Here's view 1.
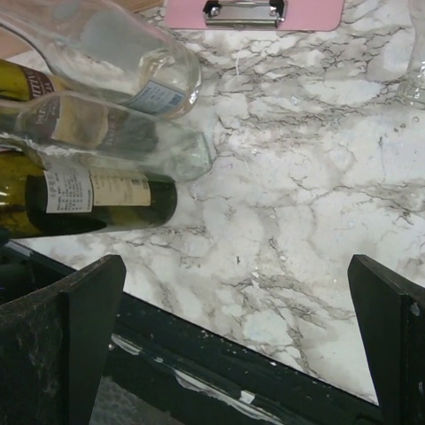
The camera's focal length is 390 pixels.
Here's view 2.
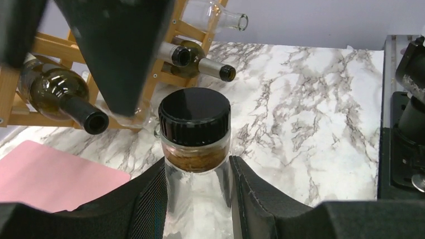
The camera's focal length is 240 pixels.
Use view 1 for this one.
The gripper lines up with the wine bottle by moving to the left.
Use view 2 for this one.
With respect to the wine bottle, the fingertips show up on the right side of the frame.
